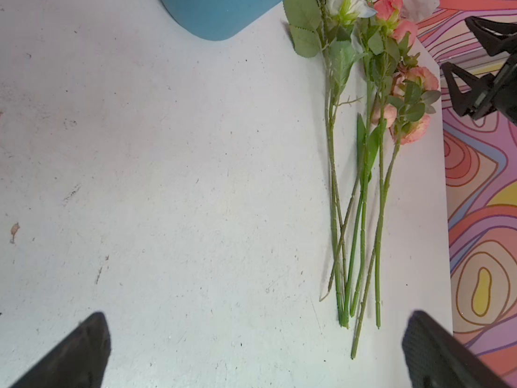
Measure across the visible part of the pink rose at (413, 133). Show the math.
True span ≈ 6.2 cm
Opposite edges: (405, 143), (429, 116)
Span in the image = √((429 - 405)² + (143 - 116)²) = 36 px
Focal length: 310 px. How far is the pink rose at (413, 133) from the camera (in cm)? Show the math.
Depth = focal length × true span / span in the image = 310 × 6.2 / 36 = 53.4 cm
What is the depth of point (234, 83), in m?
0.316
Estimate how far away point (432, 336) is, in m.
0.083
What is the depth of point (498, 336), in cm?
62.9
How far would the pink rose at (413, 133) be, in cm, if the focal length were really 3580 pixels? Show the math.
Depth = focal length × true span / span in the image = 3580 × 6.2 / 36 = 616.6 cm
